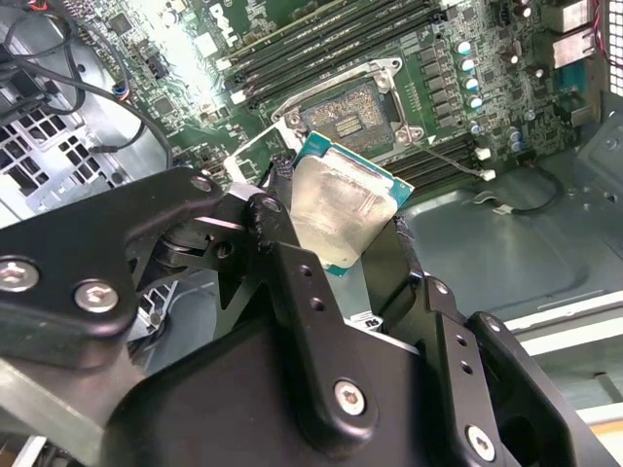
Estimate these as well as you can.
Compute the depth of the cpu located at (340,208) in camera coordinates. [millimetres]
Depth: 145 mm.
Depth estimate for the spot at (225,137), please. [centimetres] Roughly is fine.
I'd estimate 31 cm.
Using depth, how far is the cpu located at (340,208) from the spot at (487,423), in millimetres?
I get 89 mm.
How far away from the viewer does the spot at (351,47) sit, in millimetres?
264 mm, roughly.
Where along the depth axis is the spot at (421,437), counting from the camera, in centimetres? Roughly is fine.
That's 7 cm.
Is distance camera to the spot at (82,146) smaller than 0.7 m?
yes
